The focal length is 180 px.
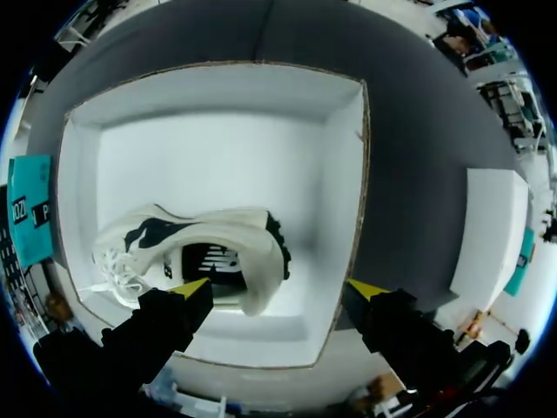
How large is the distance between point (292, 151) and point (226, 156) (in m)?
0.081

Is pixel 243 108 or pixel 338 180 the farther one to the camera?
pixel 243 108

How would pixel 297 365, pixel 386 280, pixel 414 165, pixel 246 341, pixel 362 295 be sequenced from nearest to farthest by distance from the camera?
pixel 362 295 → pixel 297 365 → pixel 246 341 → pixel 414 165 → pixel 386 280

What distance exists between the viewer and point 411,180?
0.235 metres

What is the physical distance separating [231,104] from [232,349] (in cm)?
29.1

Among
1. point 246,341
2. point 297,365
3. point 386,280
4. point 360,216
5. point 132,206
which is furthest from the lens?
point 386,280

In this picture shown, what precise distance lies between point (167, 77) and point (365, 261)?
32.9 cm

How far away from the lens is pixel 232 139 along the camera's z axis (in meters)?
0.208

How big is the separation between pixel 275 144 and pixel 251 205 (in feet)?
0.263

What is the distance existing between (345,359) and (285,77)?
486 mm

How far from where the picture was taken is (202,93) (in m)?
0.151

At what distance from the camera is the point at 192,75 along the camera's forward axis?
0.111m

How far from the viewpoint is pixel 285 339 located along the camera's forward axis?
196 mm

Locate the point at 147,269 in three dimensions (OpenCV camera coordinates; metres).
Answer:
(-0.120, 0.050, 0.130)

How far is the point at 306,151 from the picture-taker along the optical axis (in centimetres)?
21.6

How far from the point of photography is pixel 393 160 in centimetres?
22.7

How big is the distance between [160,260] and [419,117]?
16.49 inches

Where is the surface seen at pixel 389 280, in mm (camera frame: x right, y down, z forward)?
(187, 114, 259)

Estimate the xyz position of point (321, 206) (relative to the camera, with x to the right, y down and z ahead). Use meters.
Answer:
(0.051, -0.009, 0.220)

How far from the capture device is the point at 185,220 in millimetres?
204

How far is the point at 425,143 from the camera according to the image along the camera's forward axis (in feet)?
0.744

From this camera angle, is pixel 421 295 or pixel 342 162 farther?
pixel 421 295

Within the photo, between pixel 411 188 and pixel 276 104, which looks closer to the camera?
pixel 276 104
